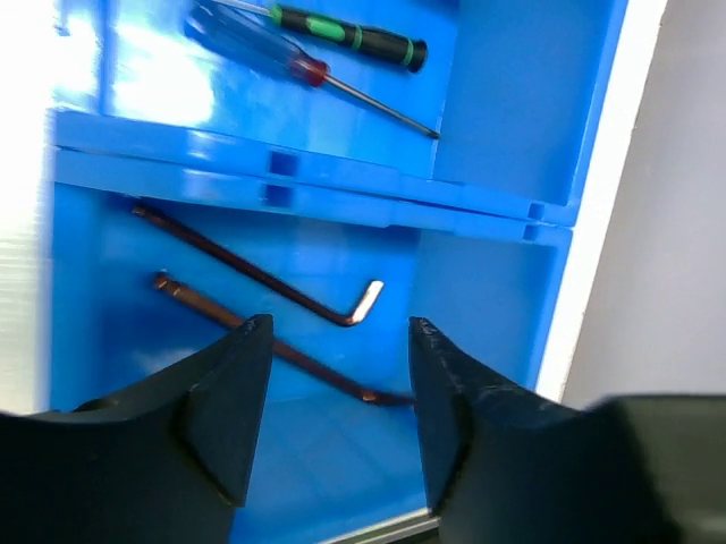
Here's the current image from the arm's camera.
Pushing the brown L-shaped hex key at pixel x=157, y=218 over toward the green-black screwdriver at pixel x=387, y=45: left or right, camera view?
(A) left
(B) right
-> B
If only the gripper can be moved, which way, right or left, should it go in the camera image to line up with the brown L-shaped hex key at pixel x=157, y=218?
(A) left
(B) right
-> A
